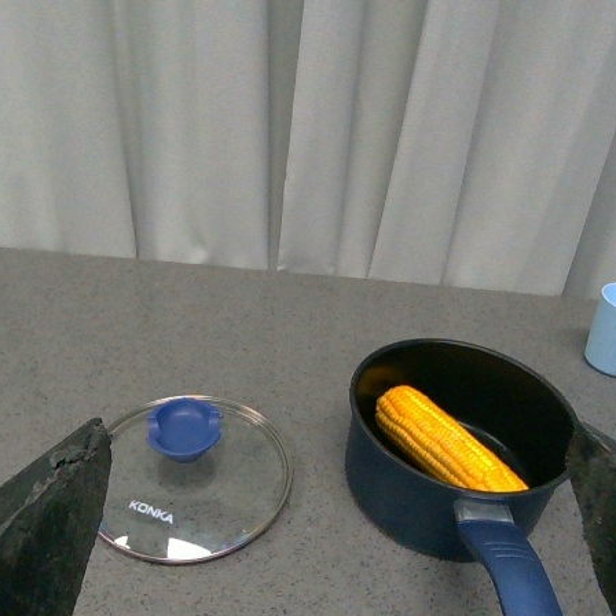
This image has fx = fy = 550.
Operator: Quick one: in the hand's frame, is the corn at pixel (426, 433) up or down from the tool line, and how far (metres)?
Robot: In the end effector's frame, the vertical correction needed to align with the corn at pixel (426, 433) is 0.207 m down.
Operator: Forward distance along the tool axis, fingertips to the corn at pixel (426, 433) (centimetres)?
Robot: To be level with the corn at pixel (426, 433), the gripper must still advance 24.9 cm.
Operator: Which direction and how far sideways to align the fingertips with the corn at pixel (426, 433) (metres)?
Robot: The lateral shift required before the jaws line up with the corn at pixel (426, 433) is 0.100 m right.
